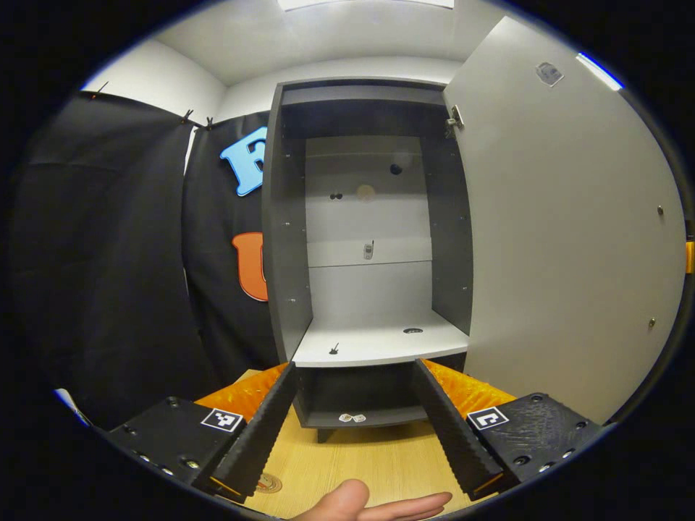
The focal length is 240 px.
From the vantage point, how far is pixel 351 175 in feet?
1.907

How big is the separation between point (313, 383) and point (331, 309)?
23.0 centimetres

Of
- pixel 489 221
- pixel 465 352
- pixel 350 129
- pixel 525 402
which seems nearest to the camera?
pixel 525 402

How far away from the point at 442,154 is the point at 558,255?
37.9 centimetres

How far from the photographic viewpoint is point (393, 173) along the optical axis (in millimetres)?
579

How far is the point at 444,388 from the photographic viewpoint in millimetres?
95

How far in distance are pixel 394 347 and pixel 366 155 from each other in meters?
0.552

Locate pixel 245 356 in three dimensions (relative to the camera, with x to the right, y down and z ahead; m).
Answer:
(-0.447, 0.467, 0.843)

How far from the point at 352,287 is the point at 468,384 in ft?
1.645

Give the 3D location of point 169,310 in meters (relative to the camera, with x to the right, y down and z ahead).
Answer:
(-0.723, 0.222, 0.700)

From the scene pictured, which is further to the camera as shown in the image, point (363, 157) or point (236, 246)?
point (236, 246)

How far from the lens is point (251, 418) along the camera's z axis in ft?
0.235

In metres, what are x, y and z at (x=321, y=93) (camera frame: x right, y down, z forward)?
(-0.057, -0.366, 0.329)

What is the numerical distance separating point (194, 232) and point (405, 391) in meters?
1.007

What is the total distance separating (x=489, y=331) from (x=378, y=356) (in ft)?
0.625

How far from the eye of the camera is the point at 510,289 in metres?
0.244

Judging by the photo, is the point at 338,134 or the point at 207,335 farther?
the point at 207,335

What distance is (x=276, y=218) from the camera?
0.359 meters

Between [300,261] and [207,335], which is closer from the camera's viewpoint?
[300,261]

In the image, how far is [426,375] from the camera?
0.112 meters

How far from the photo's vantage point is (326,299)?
0.593 metres

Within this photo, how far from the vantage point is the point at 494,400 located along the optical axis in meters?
0.072

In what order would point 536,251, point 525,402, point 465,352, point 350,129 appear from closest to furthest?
1. point 525,402
2. point 536,251
3. point 465,352
4. point 350,129
